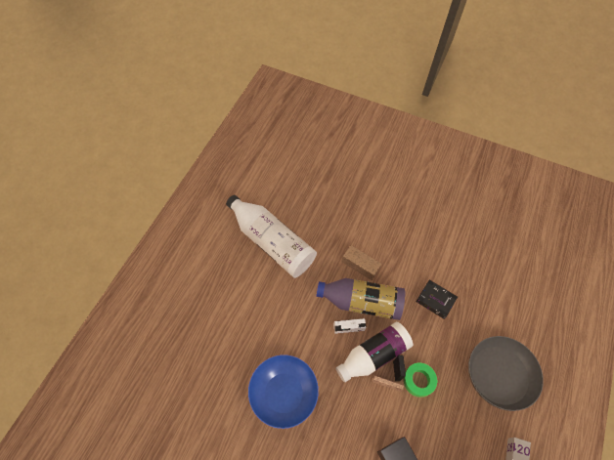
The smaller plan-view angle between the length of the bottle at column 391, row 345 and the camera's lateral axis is 32°.
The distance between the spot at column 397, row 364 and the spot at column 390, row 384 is 3.7 cm.
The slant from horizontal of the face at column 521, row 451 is 0°.
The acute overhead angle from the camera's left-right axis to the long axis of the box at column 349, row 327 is 6°.
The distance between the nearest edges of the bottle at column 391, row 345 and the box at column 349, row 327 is 2.1 cm.
